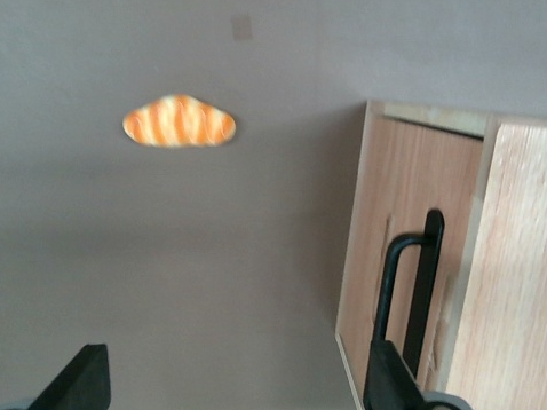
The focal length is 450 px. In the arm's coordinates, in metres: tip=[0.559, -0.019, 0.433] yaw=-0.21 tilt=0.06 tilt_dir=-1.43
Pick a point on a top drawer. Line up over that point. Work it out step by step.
Top drawer: pixel (404, 237)
Going straight down, the gripper lands at: (251, 152)
Error right in the image ≈ 0.118 m
Error up in the image ≈ -0.027 m
Image right, in the arm's axes = (cos(yaw), sin(yaw)) = (cos(-0.21), sin(-0.21)) = (0.978, -0.208)
Image up, in the arm's axes = (-sin(yaw), cos(yaw)) = (0.208, 0.978)
Move = error right * image right + error up * image up = 0.118 * (0.978, -0.208) + (-0.027) * (0.208, 0.978) = (0.110, -0.051) m
Target = tip + move = (0.559, -0.019) + (0.110, -0.051) = (0.669, -0.070) m
Distance to move = sqrt(0.110^2 + (-0.051)^2) = 0.121 m
Already lined up (within 0.02 m)? 0.121 >= 0.02, so no
